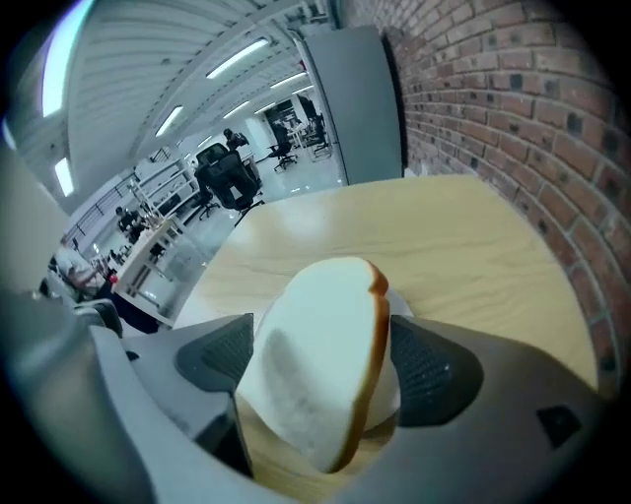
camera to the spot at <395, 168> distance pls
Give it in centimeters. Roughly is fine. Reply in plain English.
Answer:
In this image, the depth of the spot at <395, 168> is roughly 114 cm.
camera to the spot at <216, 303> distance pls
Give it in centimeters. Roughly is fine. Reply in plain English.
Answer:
In this image, the depth of the spot at <216, 303> is roughly 21 cm.
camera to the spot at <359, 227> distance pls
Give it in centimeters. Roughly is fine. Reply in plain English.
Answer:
In this image, the depth of the spot at <359, 227> is roughly 23 cm.
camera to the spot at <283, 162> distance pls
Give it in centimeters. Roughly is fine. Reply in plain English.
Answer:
In this image, the depth of the spot at <283, 162> is roughly 389 cm.
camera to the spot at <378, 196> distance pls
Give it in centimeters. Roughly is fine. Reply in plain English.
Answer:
In this image, the depth of the spot at <378, 196> is roughly 29 cm.
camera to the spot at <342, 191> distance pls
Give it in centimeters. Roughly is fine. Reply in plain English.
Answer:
In this image, the depth of the spot at <342, 191> is roughly 34 cm.
